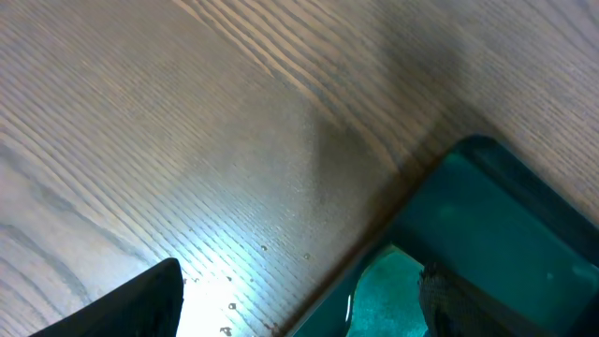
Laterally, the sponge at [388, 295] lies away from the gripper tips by 64 millimetres right.
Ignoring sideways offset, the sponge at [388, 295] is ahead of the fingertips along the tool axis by 87 millimetres.
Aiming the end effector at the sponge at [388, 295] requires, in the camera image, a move down.
